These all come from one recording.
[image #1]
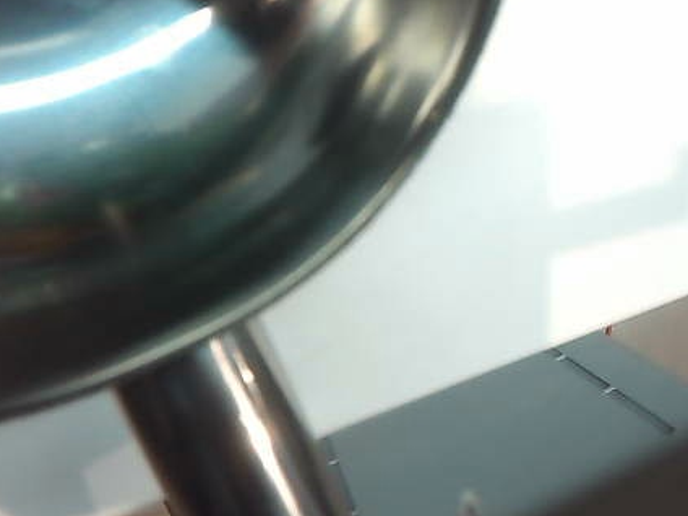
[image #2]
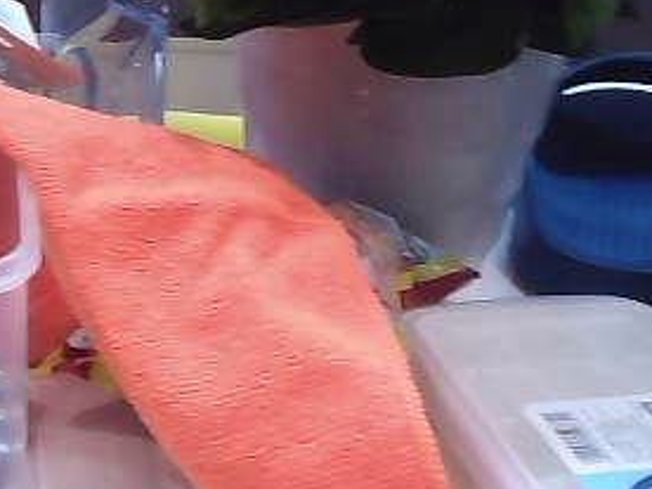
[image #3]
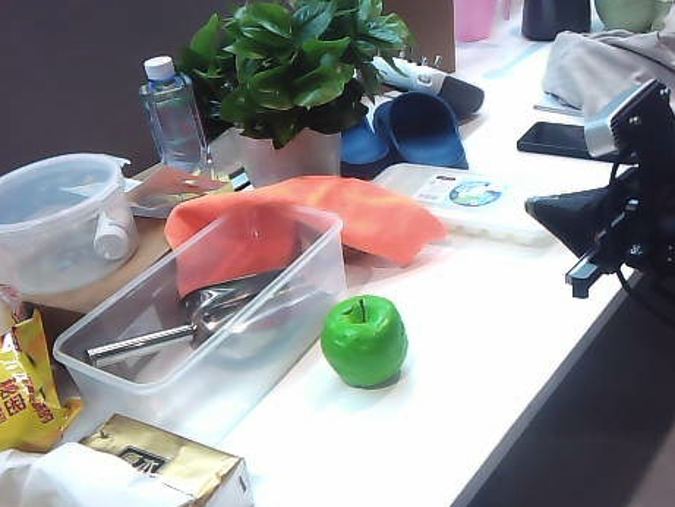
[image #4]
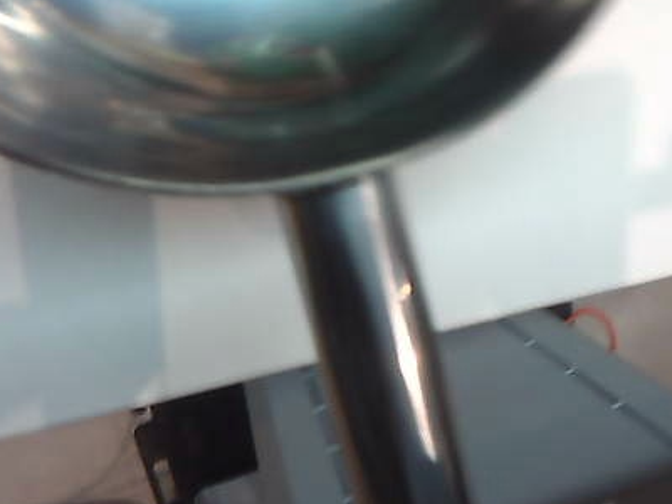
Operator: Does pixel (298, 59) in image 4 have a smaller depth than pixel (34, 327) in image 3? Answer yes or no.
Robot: yes
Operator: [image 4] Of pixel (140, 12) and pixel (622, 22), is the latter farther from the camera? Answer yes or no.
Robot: yes
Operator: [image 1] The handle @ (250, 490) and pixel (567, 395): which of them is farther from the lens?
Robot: pixel (567, 395)
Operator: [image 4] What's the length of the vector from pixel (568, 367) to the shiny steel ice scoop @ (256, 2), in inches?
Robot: about 20.1 inches
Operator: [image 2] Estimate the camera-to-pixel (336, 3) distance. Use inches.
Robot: about 15.6 inches
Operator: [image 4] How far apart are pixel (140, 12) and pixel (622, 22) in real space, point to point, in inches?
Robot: about 4.1 inches
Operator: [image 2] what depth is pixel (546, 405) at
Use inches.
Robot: about 15.0 inches
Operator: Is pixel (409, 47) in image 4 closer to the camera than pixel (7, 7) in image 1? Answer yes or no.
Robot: no
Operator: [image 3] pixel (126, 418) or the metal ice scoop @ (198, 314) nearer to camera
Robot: pixel (126, 418)
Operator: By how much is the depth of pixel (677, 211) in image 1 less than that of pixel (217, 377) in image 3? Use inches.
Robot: 15.7 inches
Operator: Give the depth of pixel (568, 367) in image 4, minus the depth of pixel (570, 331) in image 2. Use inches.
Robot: 6.4 inches
